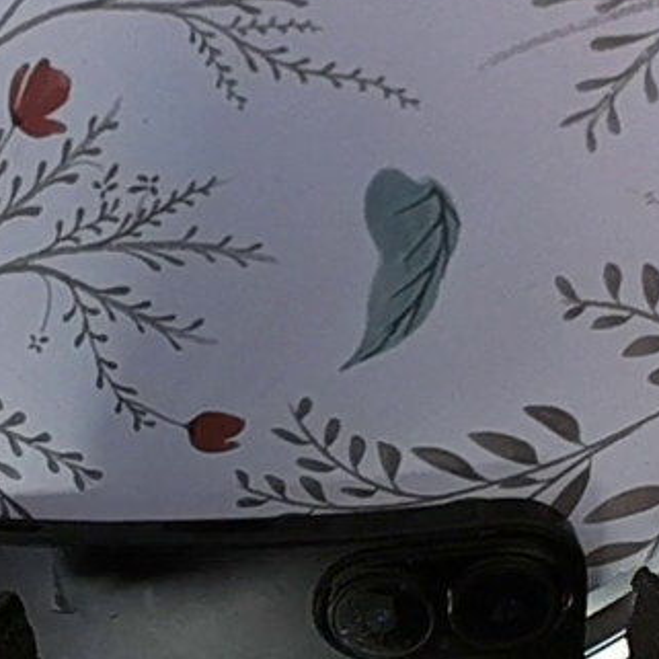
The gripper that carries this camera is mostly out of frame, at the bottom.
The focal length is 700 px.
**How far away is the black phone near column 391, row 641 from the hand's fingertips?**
approx. 1.1 cm

